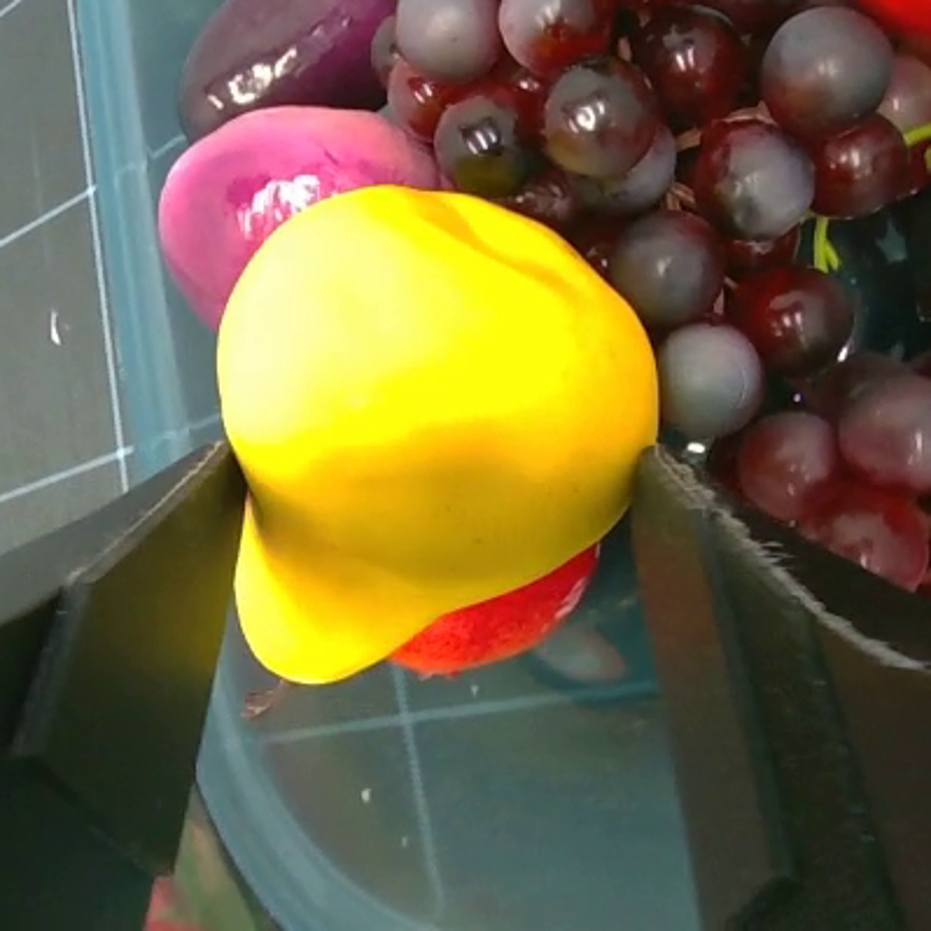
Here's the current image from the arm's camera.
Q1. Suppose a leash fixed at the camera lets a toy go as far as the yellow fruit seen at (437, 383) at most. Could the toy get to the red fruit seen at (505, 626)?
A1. no

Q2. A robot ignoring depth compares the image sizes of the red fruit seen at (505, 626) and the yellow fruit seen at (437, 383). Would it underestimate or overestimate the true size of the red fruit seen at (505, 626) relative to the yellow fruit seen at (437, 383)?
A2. underestimate

